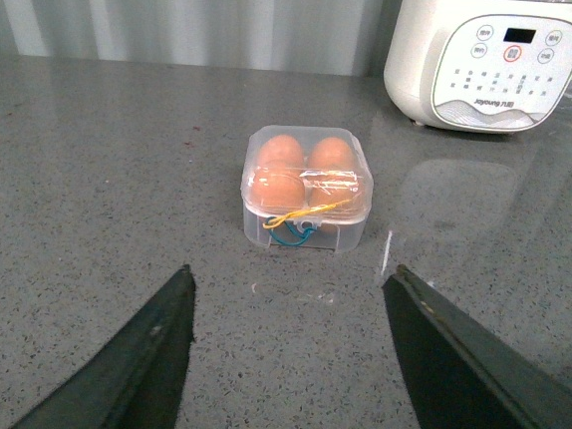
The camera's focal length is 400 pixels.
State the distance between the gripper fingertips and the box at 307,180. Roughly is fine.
21cm
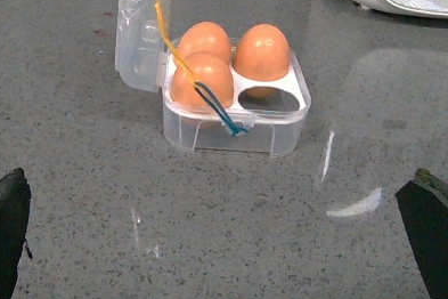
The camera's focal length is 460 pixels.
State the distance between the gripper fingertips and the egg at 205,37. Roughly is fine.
24cm
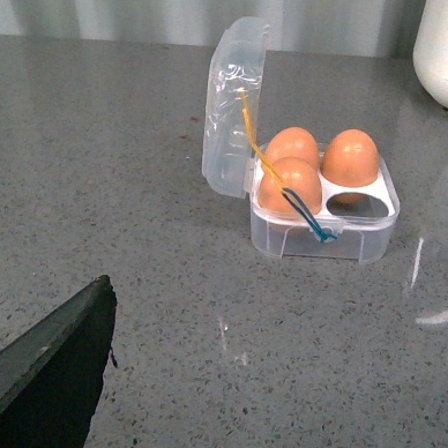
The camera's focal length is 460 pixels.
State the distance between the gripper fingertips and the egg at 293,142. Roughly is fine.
24cm
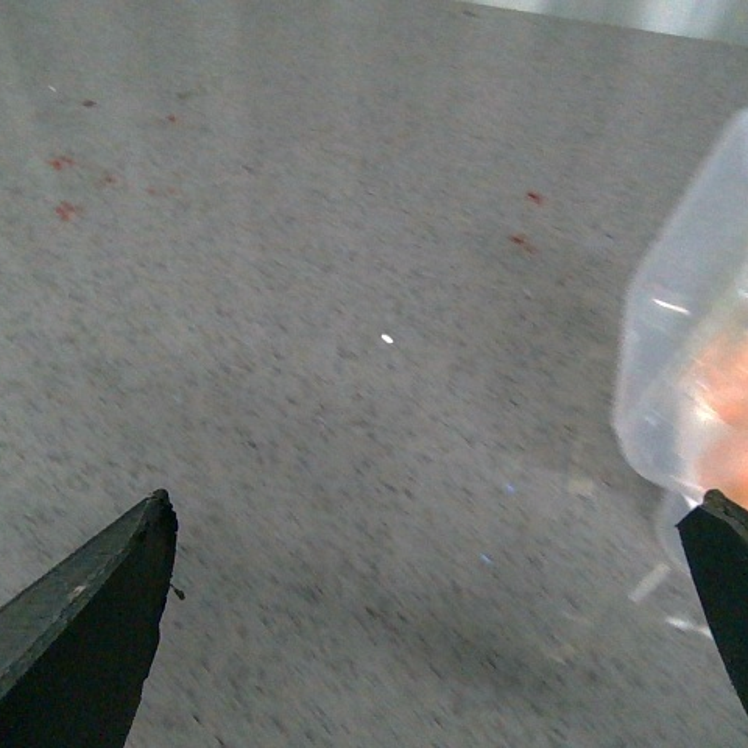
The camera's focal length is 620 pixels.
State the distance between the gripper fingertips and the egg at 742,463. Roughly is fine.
14cm
